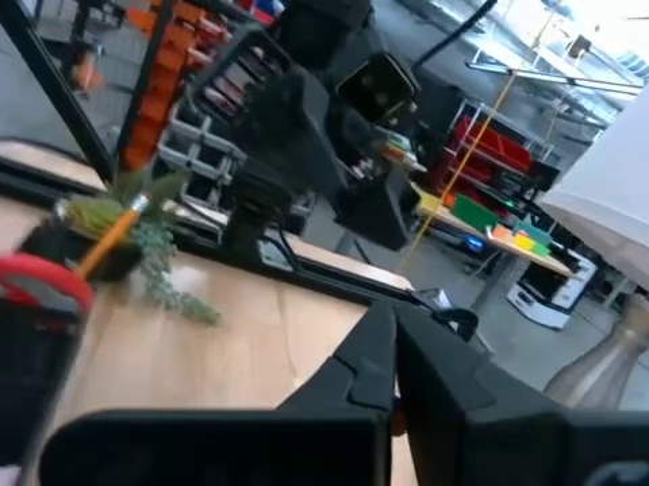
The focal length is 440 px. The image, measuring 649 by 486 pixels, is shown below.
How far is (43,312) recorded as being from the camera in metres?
0.260

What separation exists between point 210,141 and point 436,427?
83.67 inches

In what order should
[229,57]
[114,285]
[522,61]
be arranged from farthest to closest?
[522,61], [114,285], [229,57]

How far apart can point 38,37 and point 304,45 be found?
0.327 m

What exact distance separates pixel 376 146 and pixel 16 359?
27.8 centimetres

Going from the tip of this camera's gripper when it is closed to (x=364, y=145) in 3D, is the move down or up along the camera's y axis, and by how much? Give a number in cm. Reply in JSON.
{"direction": "up", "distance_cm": 9.0}

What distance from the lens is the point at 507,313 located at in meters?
3.767

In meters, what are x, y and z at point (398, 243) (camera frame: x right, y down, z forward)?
(0.045, 0.000, 0.261)

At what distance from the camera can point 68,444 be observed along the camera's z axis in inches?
1.40

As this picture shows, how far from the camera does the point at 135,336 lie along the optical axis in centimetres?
41.6

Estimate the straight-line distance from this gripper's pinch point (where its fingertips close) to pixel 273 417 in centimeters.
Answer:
7.5

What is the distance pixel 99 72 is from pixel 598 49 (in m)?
4.510

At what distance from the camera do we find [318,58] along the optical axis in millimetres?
331

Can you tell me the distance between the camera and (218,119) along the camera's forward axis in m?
0.261

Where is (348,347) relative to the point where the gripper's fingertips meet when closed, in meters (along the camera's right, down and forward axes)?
(-0.012, 0.000, -0.030)

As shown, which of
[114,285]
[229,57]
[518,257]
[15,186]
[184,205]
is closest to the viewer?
[229,57]

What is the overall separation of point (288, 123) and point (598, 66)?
17.165ft

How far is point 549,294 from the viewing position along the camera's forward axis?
3.883 m

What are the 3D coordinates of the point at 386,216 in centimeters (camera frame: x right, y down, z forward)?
(3.8, -1.6, 26.7)

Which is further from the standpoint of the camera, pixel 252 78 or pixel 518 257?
pixel 518 257

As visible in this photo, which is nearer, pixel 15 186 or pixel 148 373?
pixel 148 373

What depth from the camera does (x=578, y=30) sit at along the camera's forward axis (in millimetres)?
4234

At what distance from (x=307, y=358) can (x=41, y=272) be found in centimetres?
33.4

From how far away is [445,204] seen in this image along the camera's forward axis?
2.564 m

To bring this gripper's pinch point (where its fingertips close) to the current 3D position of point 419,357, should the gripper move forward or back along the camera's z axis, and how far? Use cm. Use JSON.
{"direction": "back", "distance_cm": 3.4}

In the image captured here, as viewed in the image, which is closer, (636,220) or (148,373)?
(636,220)

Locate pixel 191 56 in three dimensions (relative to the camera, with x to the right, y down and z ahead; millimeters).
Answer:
(-619, -875, 2072)
